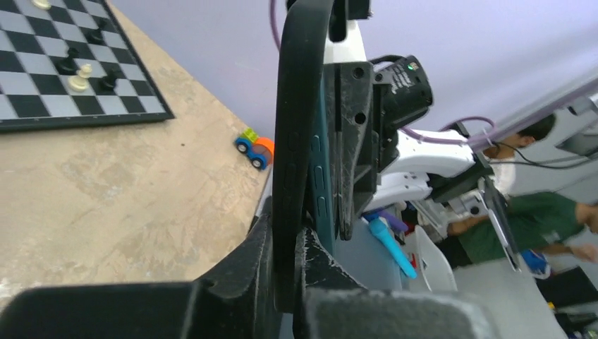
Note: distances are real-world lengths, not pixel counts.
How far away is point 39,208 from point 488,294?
260.5 cm

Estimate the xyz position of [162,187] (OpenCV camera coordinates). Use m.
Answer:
(-0.231, 0.025, 0.494)

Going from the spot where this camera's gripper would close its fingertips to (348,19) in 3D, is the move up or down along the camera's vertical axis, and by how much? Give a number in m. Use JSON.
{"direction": "up", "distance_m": 0.136}

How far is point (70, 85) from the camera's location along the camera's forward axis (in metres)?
0.437

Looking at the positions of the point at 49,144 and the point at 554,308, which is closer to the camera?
the point at 49,144

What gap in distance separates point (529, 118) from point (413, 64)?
0.544m

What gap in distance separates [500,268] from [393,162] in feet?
7.988

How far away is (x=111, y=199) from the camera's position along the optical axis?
42.3cm

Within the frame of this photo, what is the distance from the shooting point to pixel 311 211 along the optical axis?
132mm

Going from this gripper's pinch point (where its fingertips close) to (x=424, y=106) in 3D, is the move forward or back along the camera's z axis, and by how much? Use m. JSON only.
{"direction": "forward", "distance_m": 0.151}

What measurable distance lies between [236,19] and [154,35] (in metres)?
0.198

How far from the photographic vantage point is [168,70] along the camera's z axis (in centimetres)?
65.1

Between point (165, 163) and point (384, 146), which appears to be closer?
point (384, 146)

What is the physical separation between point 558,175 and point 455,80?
2.651 m

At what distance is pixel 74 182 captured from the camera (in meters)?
0.398

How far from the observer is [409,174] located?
1.723 feet

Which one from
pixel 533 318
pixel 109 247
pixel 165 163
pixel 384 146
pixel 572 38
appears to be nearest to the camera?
pixel 384 146

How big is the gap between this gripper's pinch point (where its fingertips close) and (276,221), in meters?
0.035

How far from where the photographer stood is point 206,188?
1.847 feet

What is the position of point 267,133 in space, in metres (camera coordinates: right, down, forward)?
(-0.096, -0.102, 0.806)

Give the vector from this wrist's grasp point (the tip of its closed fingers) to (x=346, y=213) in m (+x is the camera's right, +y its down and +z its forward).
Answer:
(0.032, -0.001, 0.023)

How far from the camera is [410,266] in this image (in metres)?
0.965

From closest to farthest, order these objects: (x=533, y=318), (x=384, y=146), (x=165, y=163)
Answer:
(x=384, y=146) < (x=165, y=163) < (x=533, y=318)

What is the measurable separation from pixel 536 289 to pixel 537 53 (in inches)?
84.00

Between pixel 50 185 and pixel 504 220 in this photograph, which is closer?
pixel 50 185

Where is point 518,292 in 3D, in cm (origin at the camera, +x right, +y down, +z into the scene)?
(151.2, 84.1, 210.7)

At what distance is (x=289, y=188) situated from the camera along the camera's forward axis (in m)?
0.108
